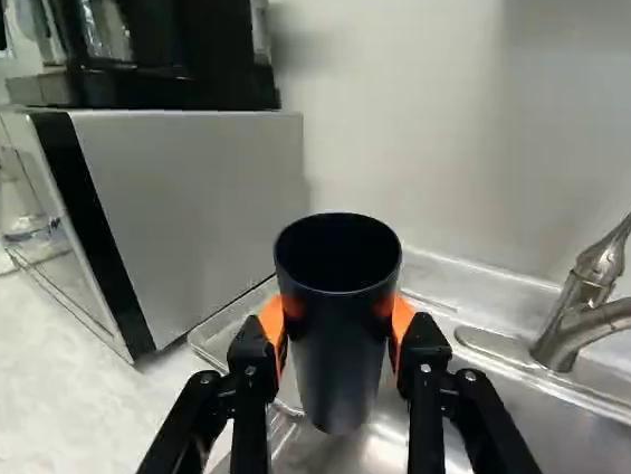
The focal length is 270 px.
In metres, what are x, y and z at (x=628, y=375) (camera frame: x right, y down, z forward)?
(0.474, 0.208, 0.343)

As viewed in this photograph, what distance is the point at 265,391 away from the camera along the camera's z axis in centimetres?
12.0

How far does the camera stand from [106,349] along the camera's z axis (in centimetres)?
40.8

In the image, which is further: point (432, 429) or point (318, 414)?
point (318, 414)

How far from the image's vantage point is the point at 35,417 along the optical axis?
311mm

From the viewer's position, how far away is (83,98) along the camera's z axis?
283 millimetres

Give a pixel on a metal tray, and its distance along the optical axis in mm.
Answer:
[227,315], 454 mm

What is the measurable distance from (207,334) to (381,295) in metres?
0.391

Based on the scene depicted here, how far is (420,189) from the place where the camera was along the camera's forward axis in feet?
1.623

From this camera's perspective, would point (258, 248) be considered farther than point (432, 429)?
Yes

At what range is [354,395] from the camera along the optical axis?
0.151m

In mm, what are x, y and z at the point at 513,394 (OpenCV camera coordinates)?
(292, 232, 356)

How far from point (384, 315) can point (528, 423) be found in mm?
438

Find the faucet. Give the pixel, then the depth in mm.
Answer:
(593,301), 295 mm

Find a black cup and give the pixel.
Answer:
(338, 358)

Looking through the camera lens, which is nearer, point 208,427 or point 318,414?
point 208,427

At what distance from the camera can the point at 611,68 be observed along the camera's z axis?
31.1 centimetres

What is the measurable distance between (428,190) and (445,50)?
0.698 ft

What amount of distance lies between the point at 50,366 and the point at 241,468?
1.543 ft

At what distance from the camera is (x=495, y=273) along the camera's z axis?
445 millimetres
